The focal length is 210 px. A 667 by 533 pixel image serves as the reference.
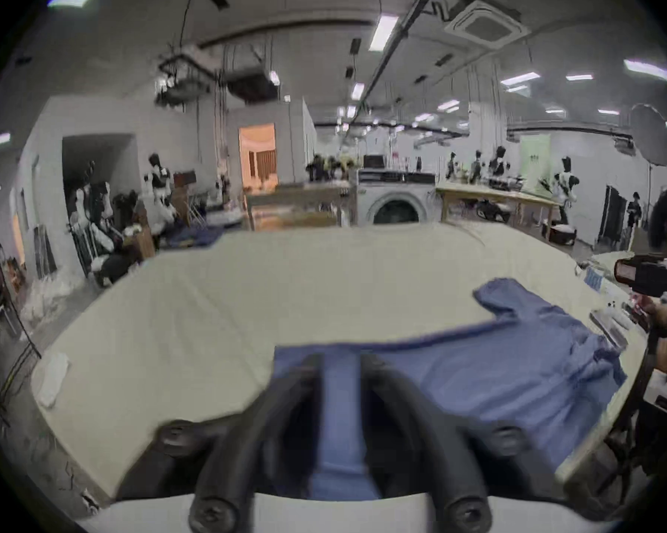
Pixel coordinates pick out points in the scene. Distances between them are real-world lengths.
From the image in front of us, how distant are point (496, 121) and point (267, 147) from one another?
7.224m

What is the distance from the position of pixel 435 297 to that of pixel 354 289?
0.641 feet

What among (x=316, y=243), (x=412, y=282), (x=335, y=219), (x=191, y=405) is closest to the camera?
(x=191, y=405)

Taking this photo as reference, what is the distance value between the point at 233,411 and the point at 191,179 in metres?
5.810

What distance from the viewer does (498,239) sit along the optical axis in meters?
0.797

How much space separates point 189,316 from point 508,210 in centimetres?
500.8

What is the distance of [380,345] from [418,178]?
1.354m

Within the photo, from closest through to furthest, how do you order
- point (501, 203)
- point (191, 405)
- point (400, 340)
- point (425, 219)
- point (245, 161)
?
point (191, 405), point (400, 340), point (425, 219), point (501, 203), point (245, 161)

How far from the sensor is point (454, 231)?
2.998 feet

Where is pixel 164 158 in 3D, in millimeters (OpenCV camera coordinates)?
(-4030, -2504, 3527)

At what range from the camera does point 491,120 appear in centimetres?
417.4

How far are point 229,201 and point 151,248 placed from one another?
175.4cm

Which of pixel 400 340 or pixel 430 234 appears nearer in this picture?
pixel 400 340

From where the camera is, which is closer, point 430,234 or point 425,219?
point 430,234

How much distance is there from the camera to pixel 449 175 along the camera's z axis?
5.640m

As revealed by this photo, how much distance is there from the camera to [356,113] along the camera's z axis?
6808 millimetres

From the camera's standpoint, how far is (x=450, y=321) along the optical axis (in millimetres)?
377

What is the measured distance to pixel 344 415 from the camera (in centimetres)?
21.3

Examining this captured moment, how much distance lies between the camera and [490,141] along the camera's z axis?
14.667 ft

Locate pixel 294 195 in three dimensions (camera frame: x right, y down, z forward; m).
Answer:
(-0.288, -0.513, 1.466)

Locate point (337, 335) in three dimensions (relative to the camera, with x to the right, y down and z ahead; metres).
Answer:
(0.006, 0.124, 0.370)

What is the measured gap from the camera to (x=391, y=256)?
675mm

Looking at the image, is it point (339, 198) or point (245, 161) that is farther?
point (245, 161)
